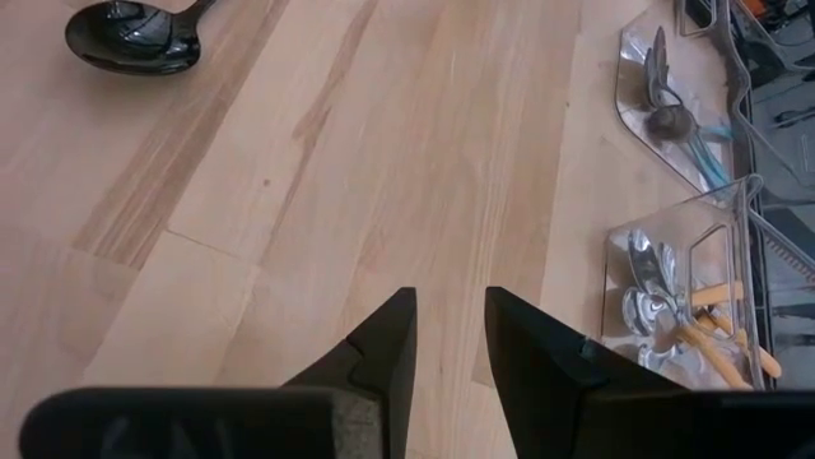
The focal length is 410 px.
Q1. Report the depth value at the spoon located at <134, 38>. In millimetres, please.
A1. About 174 mm

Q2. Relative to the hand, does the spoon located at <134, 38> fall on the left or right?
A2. Left

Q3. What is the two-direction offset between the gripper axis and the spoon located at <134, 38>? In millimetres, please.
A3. 128 mm left, 71 mm up

